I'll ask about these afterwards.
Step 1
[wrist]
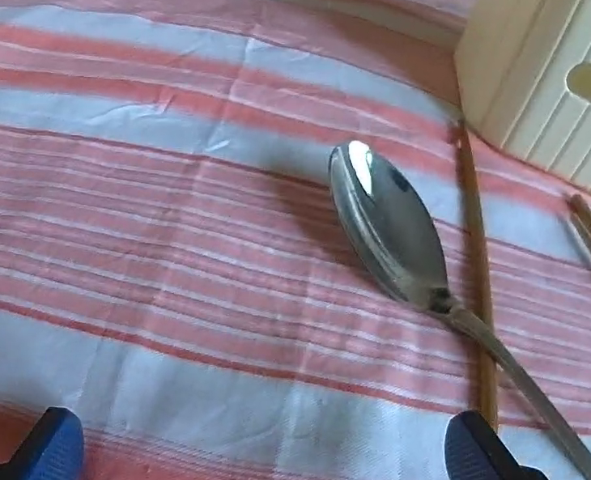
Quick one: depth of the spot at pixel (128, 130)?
189 millimetres

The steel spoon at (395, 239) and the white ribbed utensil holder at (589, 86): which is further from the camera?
The white ribbed utensil holder

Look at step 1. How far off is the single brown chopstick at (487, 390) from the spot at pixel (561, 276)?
78 millimetres

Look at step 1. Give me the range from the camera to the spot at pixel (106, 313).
135 millimetres

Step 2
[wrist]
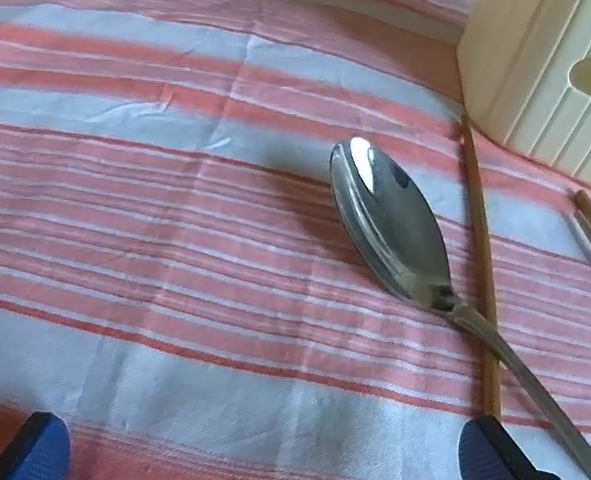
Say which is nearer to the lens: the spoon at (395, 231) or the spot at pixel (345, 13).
The spoon at (395, 231)

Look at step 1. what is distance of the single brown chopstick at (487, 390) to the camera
145 millimetres

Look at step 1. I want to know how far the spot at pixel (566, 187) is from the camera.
240 millimetres

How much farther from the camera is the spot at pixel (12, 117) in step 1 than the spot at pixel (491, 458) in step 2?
90 millimetres

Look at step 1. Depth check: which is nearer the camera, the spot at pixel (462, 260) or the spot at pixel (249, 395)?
The spot at pixel (249, 395)

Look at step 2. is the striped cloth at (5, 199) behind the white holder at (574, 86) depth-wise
Nope

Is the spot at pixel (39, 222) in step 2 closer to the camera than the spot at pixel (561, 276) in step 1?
Yep

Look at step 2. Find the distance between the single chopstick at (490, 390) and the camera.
143 millimetres

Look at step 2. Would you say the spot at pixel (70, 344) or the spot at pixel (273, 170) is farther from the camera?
The spot at pixel (273, 170)

